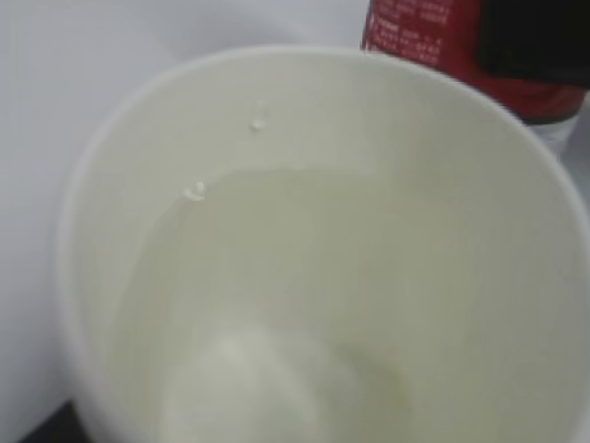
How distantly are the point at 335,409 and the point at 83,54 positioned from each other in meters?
0.198

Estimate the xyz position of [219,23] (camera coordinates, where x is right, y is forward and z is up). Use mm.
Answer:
(-38, 310, 98)

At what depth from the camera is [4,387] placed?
0.136 metres

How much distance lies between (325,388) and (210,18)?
0.752 feet

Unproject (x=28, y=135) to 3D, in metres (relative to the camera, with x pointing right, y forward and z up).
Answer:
(-0.091, 0.213, 0.030)

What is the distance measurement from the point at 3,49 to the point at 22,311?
154 mm

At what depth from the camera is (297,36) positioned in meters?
0.309

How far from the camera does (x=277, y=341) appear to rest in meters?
0.143

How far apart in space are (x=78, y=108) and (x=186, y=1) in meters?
0.124

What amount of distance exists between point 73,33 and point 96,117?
3.01 inches

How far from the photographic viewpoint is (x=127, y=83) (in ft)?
0.820

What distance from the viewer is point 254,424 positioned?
0.437 ft

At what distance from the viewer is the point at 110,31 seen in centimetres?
28.8

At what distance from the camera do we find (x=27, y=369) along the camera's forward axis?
0.140m

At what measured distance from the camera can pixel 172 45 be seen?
0.930 ft

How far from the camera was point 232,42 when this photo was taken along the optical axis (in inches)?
11.55

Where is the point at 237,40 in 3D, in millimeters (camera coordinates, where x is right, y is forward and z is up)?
(-27, 297, 86)
